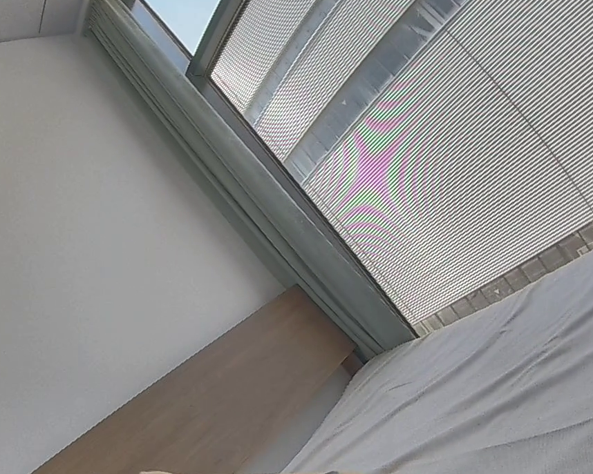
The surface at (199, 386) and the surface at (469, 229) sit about 1.09 metres from each other.
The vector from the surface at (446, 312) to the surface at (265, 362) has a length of 0.74 metres.
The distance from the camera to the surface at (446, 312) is 1.32 metres.
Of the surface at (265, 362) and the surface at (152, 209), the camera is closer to the surface at (265, 362).
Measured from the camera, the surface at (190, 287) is 1.41 metres away.
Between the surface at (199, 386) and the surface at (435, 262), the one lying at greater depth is the surface at (435, 262).
